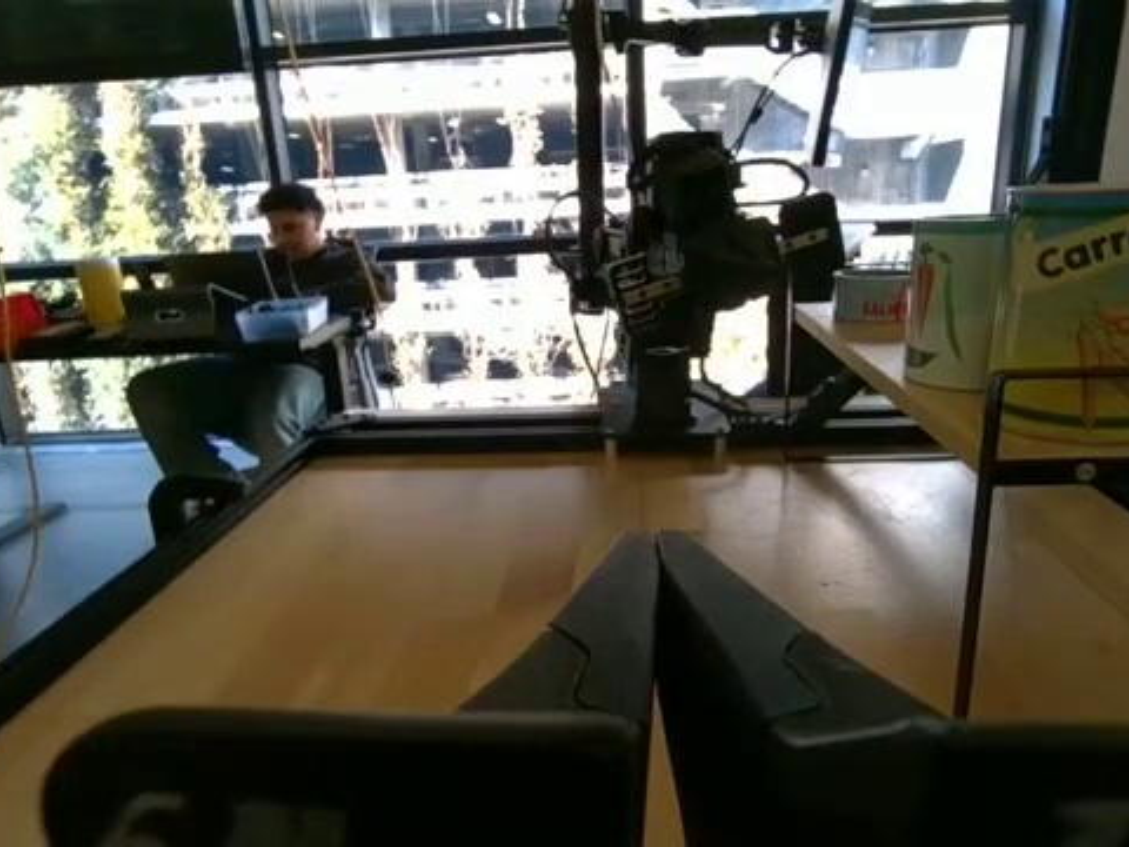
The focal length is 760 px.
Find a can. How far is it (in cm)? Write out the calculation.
Position in the image: (960, 245)
Edge pixels: (950, 386), (962, 217)
Apparent size = √((962 - 950)² + (386 - 217)²) = 169 px
Real size ≈ 8.2 cm
Distance from the camera = focal length · real size / apparent size = 760 · 8.2 / 169 = 36.9 cm
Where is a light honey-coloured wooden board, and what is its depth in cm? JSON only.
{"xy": [386, 584], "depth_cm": 52.9}
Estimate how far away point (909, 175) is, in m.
3.130
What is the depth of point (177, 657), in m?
0.450
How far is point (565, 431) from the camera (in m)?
0.793
